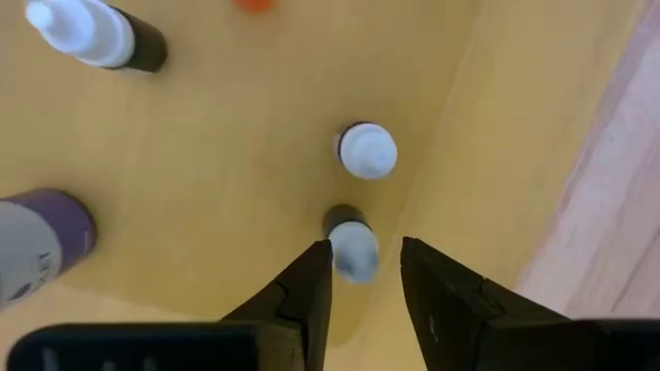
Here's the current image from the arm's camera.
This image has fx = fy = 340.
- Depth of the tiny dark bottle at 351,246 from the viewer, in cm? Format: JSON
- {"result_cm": 10.7}
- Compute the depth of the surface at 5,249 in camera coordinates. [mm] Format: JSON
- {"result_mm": 99}
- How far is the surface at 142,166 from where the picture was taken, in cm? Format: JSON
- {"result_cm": 13.3}
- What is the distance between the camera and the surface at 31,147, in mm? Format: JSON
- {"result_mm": 128}
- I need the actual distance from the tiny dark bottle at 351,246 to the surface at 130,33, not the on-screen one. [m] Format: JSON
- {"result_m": 0.093}
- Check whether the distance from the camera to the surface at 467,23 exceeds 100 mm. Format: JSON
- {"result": true}
